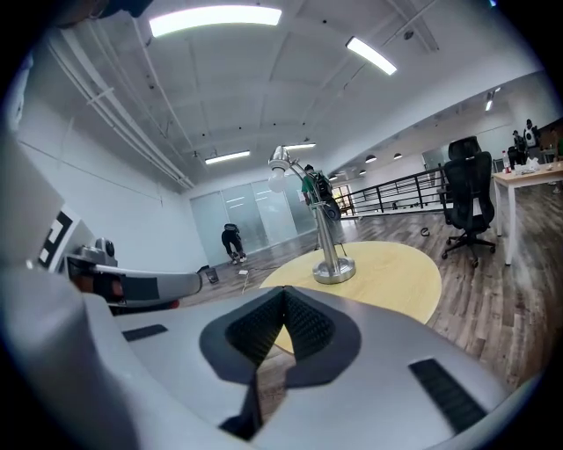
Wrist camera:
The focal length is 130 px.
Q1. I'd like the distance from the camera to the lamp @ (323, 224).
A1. 424 mm.

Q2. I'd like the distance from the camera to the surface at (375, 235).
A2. 2518 mm.

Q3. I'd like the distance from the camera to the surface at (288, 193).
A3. 5028 mm.

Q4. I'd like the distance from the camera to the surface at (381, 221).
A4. 3263 mm.

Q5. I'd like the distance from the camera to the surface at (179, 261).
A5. 2710 mm.

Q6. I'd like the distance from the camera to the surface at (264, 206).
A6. 4731 mm.

